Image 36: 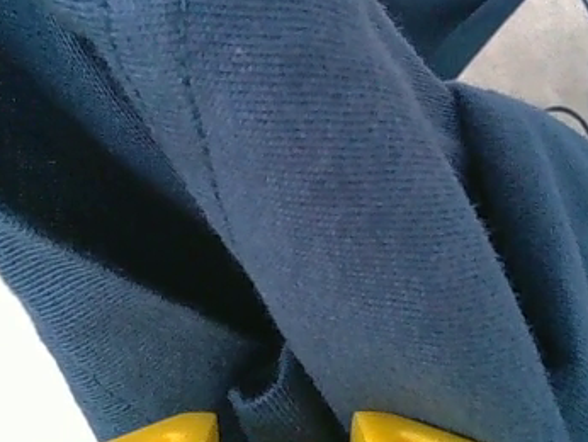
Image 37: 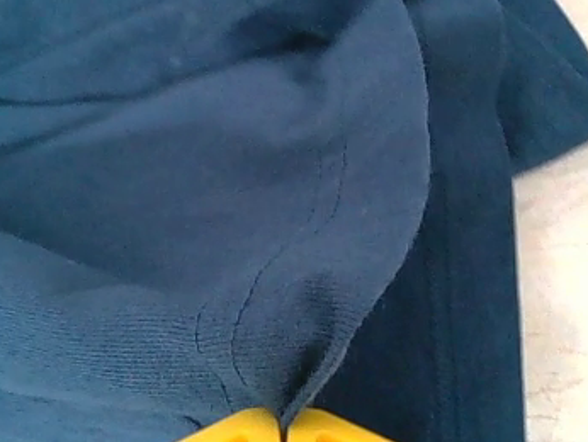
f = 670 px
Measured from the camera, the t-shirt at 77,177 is 20.3 cm away.
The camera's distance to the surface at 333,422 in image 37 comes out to 8.6 cm.
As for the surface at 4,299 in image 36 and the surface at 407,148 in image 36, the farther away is the surface at 4,299 in image 36.
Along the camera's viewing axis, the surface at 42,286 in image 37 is 16.7 cm out.
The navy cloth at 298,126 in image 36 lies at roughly 6.5 cm from the camera.
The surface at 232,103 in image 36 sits 6.3 cm from the camera.
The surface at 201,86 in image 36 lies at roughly 6.2 cm from the camera.
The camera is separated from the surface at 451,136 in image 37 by 18.0 cm.
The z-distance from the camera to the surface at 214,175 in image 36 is 6.8 cm.
